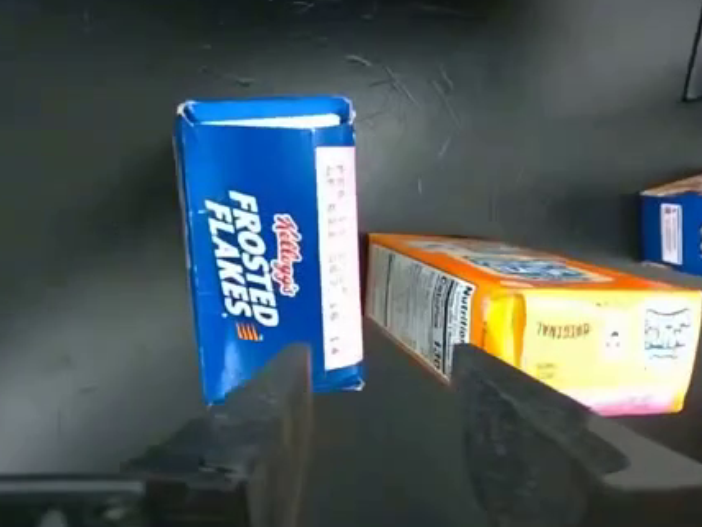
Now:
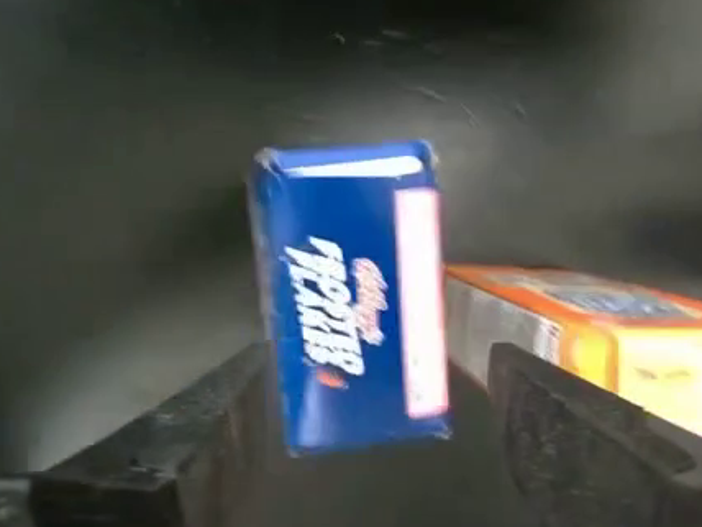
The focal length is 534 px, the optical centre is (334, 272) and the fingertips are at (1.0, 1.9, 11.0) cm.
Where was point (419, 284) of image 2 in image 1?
[337, 239]
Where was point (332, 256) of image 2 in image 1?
[249, 210]
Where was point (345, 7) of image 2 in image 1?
out of view
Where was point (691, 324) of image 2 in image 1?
[592, 286]
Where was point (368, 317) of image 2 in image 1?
[283, 270]
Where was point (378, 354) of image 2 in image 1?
[292, 306]
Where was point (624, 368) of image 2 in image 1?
[529, 324]
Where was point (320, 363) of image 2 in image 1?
[235, 316]
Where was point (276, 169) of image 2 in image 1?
[191, 118]
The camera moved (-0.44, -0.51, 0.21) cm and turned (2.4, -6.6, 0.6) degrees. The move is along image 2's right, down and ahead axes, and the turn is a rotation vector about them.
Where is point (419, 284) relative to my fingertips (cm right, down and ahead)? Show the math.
Match in image 1: (337, 239)
Lens distortion: small
Corrected for the turn = (337, 239) rotated by (-2.4, 6.6, -0.6) degrees = (399, 261)
Shift in y = 261 − 284 = -23 px
Pixels from centre = 261 − 272 = -11 px
Depth = (focal length × move down − pixels from centre × move ahead) / shift = (534 × (-0.51) − (-11) × 0.21) / (-23) = (-272.34 − (-2.31)) / (-23) = -270.03 / (-23) = 11.7 cm
Right of the camera = (x − centre x) × depth / focal length = (419 − 334) × 11.7 / 534 = 1.9 cm
Down from the camera = (y − centre y) × depth / focal length = (284 − 272) × 11.7 / 534 = 0.3 cm
From the fingertips = (right, down, depth) − fingertips = (1.9, 0.3, 11.7) − (1.0, 1.9, 11.0) = (0.9, -1.6, 0.7) cm
Between the fingers? maybe
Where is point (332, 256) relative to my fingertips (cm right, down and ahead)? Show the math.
Match in image 1: (249, 210)
Lens distortion: small
Corrected for the turn = (249, 210) rotated by (-2.4, 6.6, -0.6) degrees = (311, 234)
Shift in y = 234 − 256 = -22 px
Pixels from centre = 234 − 272 = -38 px
Depth = (focal length × move down − pixels from centre × move ahead) / shift = (534 × (-0.51) − (-38) × 0.21) / (-22) = (-272.34 − (-7.98)) / (-22) = -264.36 / (-22) = 12.0 cm
Right of the camera = (x − centre x) × depth / focal length = (332 − 334) × 12.0 / 534 = 0.0 cm
Down from the camera = (y − centre y) × depth / focal length = (256 − 272) × 12.0 / 534 = -0.4 cm
From the fingertips = (right, down, depth) − fingertips = (0.0, -0.4, 12.0) − (1.0, 1.9, 11.0) = (-1.0, -2.3, 1.0) cm
Between the fingers? no
